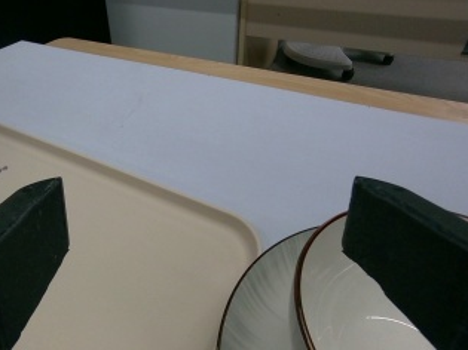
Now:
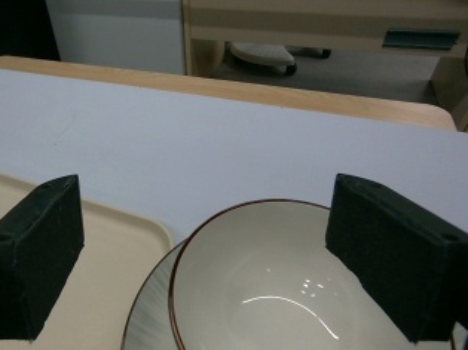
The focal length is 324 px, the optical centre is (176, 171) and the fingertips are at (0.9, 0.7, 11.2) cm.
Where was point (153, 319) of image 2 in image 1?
[248, 330]
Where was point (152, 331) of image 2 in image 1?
[247, 343]
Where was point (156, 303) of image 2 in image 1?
[250, 312]
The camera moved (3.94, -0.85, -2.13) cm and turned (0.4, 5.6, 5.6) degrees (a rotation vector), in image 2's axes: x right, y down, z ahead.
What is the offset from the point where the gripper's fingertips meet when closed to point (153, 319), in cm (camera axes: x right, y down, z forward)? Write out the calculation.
In image 1: (248, 330)
Lens distortion: small
Without the rotation = (248, 330) rotated by (-0.4, -5.6, -5.6) degrees = (231, 324)
Parallax in x = 231 − 153 = 78 px
Pixels from centre = 231 − 176 = 55 px
Depth = (focal length × move right − pixels from centre × move ahead) ÷ parallax = (324 × 3.94 − 55 × (-2.13)) ÷ 78 = (1276.56 − (-117.15)) ÷ 78 = 1393.71 ÷ 78 = 17.9 cm
Right of the camera = (x − centre x) × depth ÷ focal length = (153 − 176) × 17.9 ÷ 324 = -1.3 cm
Down from the camera = (y − centre y) × depth ÷ focal length = (319 − 171) × 17.9 ÷ 324 = 8.2 cm
From the fingertips = (right, down, depth) − fingertips = (-1.3, 8.2, 17.9) − (0.9, 0.7, 11.2) = (-2.2, 7.5, 6.7) cm
Is that point where the fingertips would close? no
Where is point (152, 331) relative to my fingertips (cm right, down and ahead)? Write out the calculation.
In image 1: (247, 343)
Lens distortion: small
Without the rotation = (247, 343) rotated by (-0.4, -5.6, -5.6) degrees = (231, 337)
Parallax in x = 231 − 152 = 79 px
Pixels from centre = 231 − 176 = 55 px
Depth = (focal length × move right − pixels from centre × move ahead) ÷ parallax = (324 × 3.94 − 55 × (-2.13)) ÷ 79 = (1276.56 − (-117.15)) ÷ 79 = 1393.71 ÷ 79 = 17.6 cm
Right of the camera = (x − centre x) × depth ÷ focal length = (152 − 176) × 17.6 ÷ 324 = -1.3 cm
Down from the camera = (y − centre y) × depth ÷ focal length = (331 − 171) × 17.6 ÷ 324 = 8.7 cm
From the fingertips = (right, down, depth) − fingertips = (-1.3, 8.7, 17.6) − (0.9, 0.7, 11.2) = (-2.2, 8.0, 6.4) cm
Is that point where the fingertips would close? no
